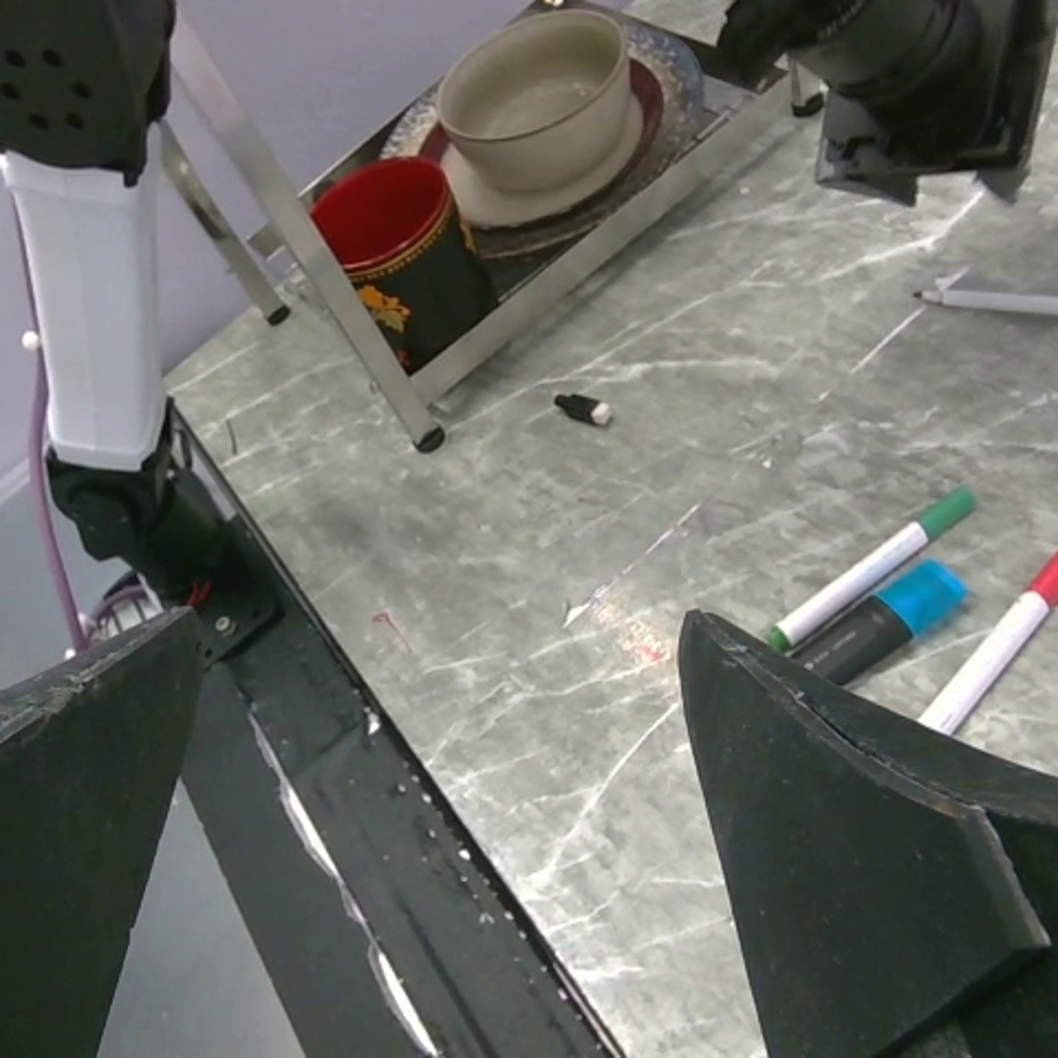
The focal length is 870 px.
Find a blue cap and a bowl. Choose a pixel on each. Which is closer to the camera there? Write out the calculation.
Blue cap: pixel (931, 589), depth ≈ 39.7 cm
Bowl: pixel (534, 100), depth ≈ 68.7 cm
Comparison: 39.7 < 68.7
Answer: blue cap
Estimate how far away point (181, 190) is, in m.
0.68
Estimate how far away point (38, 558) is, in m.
0.72
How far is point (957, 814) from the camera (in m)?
0.07
